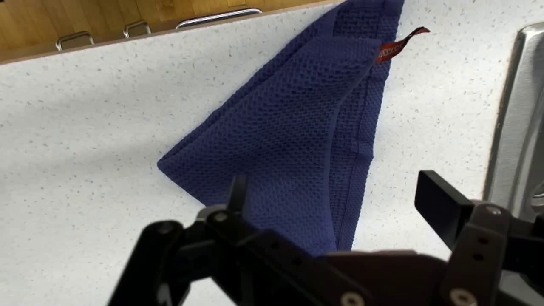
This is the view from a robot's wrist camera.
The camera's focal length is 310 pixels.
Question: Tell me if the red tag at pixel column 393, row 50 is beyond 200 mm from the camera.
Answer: Yes.

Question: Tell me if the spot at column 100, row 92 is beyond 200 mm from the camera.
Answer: Yes.

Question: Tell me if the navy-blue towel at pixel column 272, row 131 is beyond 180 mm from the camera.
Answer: Yes.

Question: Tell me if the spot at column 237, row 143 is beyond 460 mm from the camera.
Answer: No.

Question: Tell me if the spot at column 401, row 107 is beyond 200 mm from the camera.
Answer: Yes.

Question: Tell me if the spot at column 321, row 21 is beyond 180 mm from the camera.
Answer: Yes.

